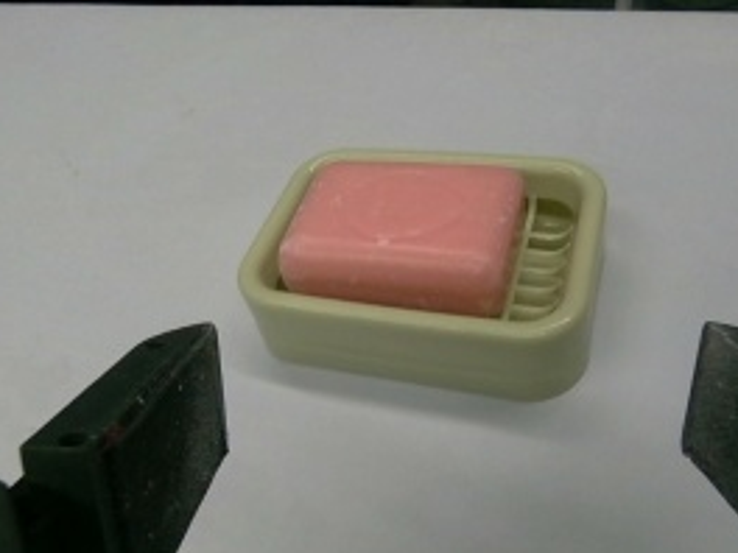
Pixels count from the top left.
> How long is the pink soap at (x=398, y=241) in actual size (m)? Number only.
0.075
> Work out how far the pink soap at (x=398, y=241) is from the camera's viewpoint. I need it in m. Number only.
0.194
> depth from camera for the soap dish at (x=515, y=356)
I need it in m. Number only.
0.185
